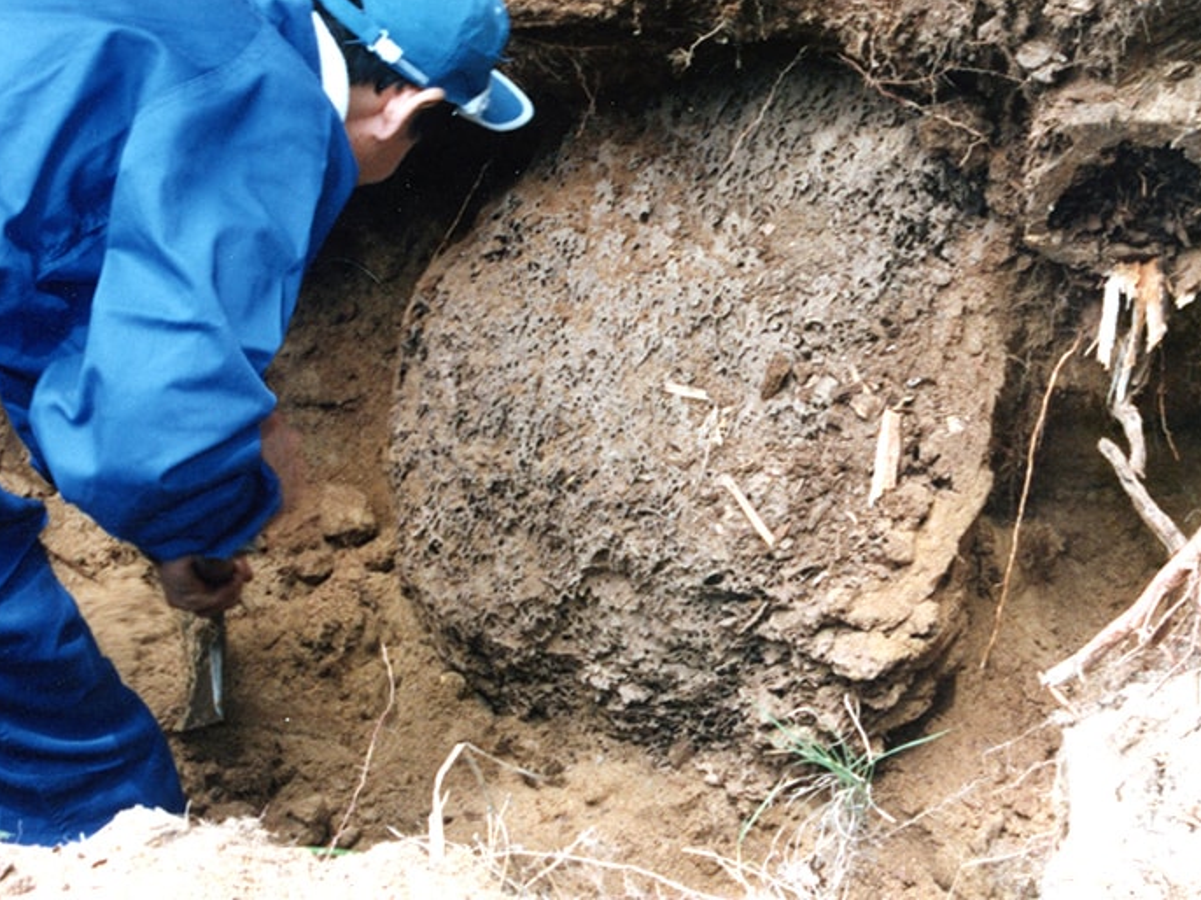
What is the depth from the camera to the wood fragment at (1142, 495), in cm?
201.8
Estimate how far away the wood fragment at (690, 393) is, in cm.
253.1
